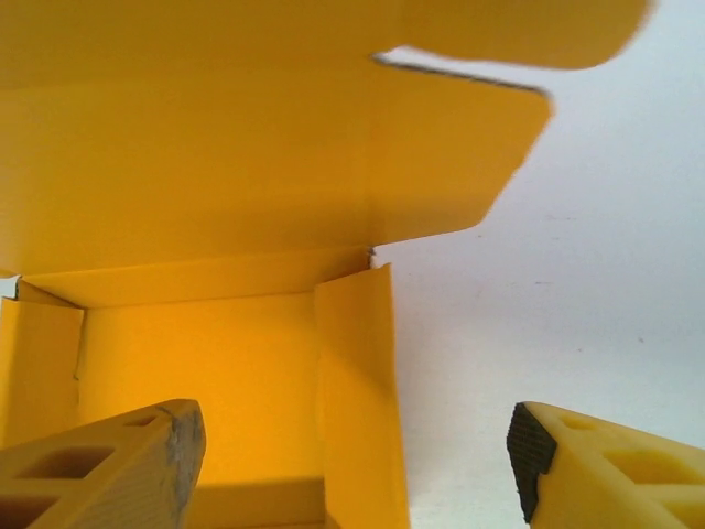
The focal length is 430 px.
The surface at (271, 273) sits 172 mm from the camera.
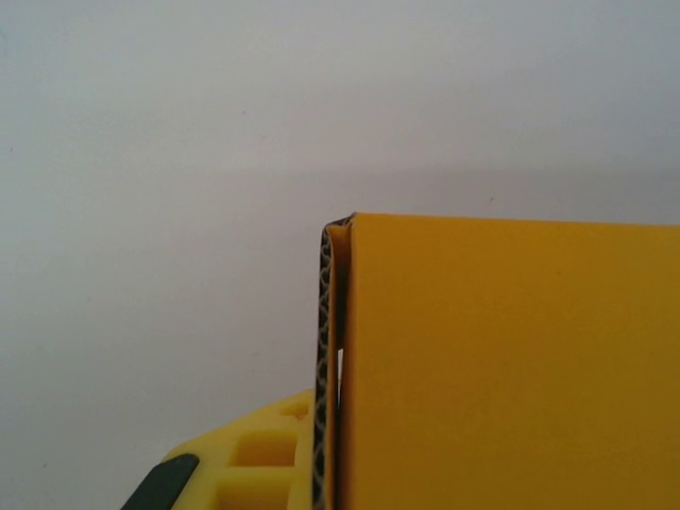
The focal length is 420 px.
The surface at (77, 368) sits 202 mm from the camera.
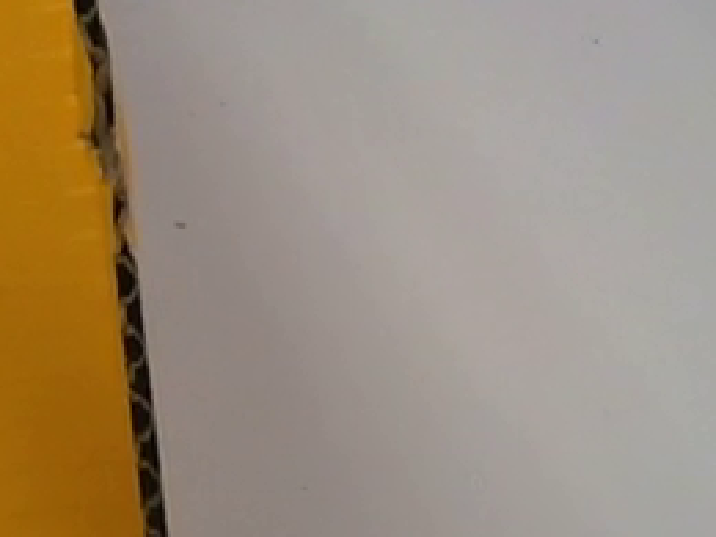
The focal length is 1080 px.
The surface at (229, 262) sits 254 mm from the camera.
